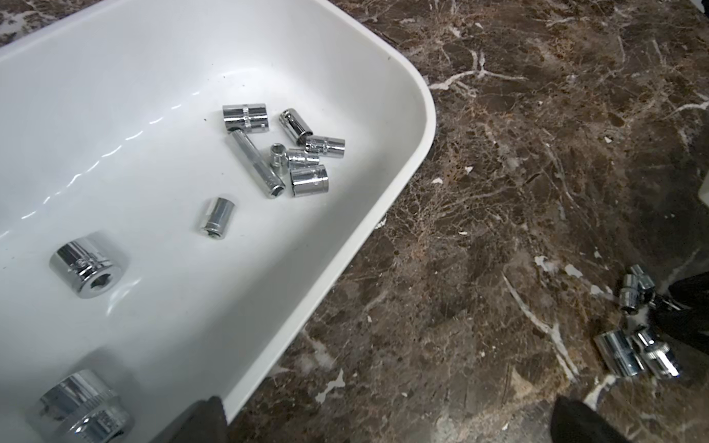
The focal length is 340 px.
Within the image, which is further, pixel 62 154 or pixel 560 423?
pixel 62 154

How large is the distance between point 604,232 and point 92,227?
0.329 meters

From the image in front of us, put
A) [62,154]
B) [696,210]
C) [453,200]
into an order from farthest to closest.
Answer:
[696,210] → [453,200] → [62,154]

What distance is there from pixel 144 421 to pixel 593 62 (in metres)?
0.442

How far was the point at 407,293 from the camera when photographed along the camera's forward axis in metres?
0.206

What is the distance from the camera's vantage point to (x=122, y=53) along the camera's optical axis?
19.2cm

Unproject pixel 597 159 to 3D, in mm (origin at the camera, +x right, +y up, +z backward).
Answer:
(208, 50, -273)

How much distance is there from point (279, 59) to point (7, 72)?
12.8 cm

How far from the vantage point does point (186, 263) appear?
195 millimetres

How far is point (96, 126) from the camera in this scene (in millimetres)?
201

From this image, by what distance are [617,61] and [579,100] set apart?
0.092 metres

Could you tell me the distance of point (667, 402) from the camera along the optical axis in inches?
7.74

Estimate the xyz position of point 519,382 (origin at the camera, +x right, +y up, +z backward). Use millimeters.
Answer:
(97, -88, -192)

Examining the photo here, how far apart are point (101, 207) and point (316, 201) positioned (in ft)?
0.367

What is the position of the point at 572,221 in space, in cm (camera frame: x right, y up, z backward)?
(16.5, 0.0, -24.3)

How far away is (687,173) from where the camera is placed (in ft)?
0.923

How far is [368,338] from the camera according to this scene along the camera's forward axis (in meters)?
0.193

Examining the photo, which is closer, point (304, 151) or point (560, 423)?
point (560, 423)

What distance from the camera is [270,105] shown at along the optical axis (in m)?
0.241

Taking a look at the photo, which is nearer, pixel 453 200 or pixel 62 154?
pixel 62 154

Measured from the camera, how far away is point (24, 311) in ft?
0.582

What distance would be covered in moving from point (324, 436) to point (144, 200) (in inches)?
5.98

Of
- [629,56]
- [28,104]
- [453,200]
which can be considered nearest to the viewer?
[28,104]
